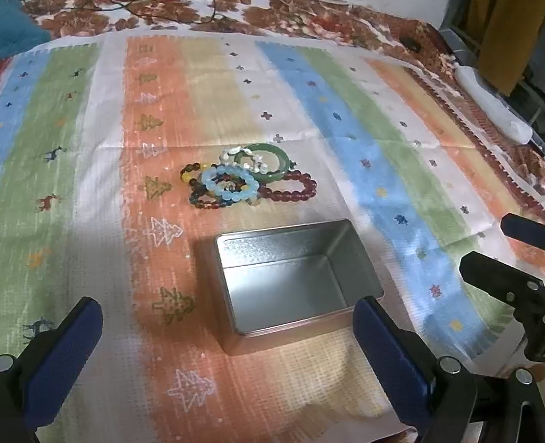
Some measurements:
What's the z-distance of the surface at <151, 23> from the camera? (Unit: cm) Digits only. 63.3
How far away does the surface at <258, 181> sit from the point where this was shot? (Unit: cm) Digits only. 39.9
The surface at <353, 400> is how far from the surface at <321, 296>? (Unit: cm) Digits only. 11.6
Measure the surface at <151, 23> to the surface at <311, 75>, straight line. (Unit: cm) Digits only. 44.0
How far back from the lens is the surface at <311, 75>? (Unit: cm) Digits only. 63.3
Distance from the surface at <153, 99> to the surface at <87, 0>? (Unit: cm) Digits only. 59.9
